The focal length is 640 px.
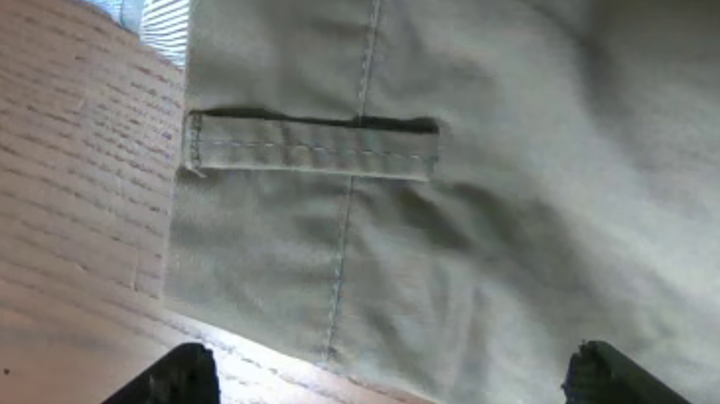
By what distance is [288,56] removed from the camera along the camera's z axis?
164 mm

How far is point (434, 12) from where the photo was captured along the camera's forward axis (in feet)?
0.520

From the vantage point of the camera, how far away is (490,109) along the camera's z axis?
0.169 meters

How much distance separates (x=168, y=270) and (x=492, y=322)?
0.098 metres

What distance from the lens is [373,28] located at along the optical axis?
6.35 inches

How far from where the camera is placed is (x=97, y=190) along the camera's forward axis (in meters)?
0.185

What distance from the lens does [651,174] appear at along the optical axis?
0.563ft

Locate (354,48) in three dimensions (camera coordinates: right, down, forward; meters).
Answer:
(-0.001, -0.040, 0.164)

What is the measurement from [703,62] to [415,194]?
84mm

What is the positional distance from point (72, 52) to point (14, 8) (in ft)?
0.054

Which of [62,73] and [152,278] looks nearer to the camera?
[62,73]

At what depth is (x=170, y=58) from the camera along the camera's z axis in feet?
0.540

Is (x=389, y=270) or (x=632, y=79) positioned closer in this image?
(x=632, y=79)

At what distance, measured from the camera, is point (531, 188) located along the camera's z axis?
17.9cm

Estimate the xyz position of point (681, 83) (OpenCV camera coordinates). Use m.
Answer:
(0.084, -0.031, 0.161)

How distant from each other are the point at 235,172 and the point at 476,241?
0.233ft

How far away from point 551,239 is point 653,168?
0.035 metres

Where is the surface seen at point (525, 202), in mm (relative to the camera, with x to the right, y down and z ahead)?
(47, 0, 181)

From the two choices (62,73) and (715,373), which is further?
(715,373)

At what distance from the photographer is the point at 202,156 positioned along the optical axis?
175 millimetres

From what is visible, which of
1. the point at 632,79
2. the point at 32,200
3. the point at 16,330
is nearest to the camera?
the point at 632,79

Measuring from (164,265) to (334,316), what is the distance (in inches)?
2.07

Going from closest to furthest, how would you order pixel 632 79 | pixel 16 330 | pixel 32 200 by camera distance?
pixel 632 79 → pixel 32 200 → pixel 16 330
